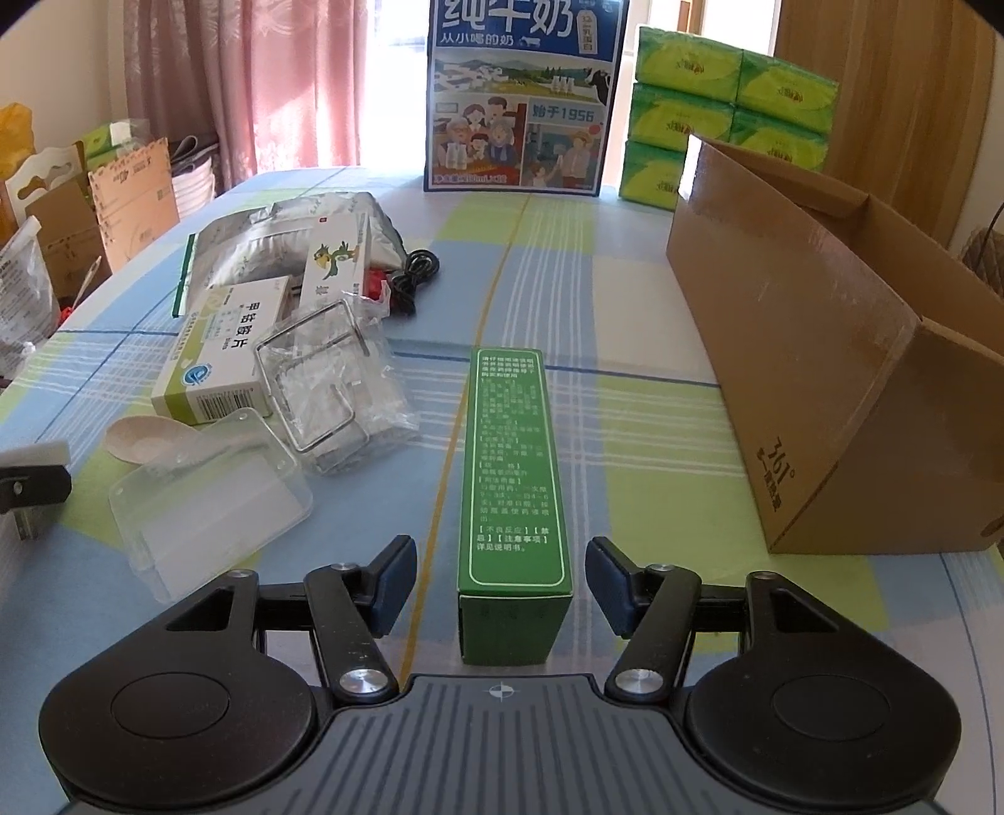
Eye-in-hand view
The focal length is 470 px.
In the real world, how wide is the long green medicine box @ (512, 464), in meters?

0.026

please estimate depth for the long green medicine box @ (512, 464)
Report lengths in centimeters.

13.3

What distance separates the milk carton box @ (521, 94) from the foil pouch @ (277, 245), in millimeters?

342

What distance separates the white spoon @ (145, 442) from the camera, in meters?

0.198

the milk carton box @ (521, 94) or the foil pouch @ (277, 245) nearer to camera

foil pouch

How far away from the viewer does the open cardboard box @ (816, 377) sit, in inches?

6.4

